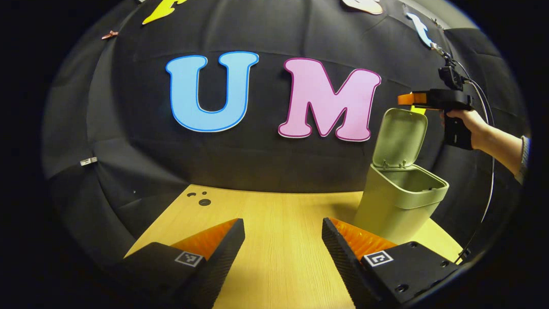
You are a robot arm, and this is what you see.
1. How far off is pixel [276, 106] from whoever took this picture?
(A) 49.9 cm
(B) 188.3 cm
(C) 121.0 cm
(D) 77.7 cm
A
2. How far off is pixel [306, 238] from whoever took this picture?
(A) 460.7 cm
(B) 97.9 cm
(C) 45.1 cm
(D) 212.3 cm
C
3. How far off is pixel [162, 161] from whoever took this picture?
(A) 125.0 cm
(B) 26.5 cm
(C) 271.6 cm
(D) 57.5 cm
D
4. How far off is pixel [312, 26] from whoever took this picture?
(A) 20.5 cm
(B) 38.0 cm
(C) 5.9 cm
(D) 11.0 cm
B
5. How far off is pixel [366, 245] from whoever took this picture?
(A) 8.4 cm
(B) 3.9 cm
A
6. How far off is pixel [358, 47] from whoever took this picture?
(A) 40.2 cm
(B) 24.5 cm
A
